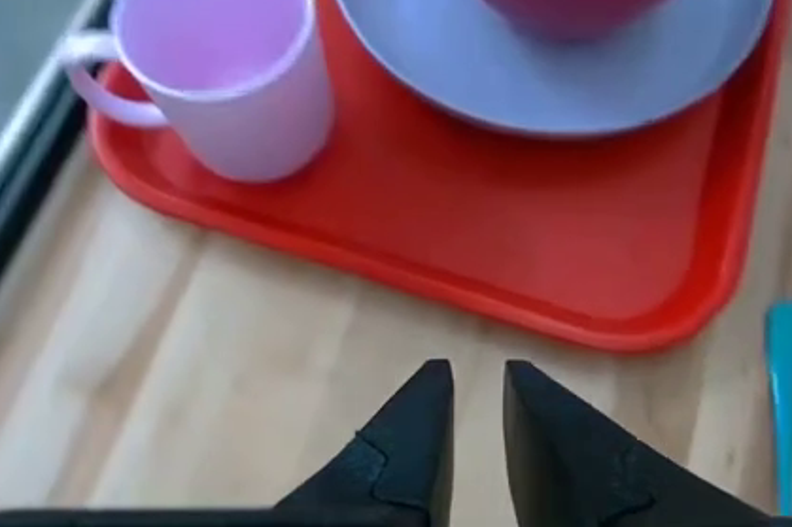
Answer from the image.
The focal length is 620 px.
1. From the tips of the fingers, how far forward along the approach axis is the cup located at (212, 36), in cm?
23 cm
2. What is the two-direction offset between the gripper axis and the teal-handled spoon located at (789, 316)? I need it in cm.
right by 17 cm; down by 6 cm
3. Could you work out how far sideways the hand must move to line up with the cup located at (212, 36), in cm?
left by 12 cm
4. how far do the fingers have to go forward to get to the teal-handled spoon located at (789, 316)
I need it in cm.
19 cm
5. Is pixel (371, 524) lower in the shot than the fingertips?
yes
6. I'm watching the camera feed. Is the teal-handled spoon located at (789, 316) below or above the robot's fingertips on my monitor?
above
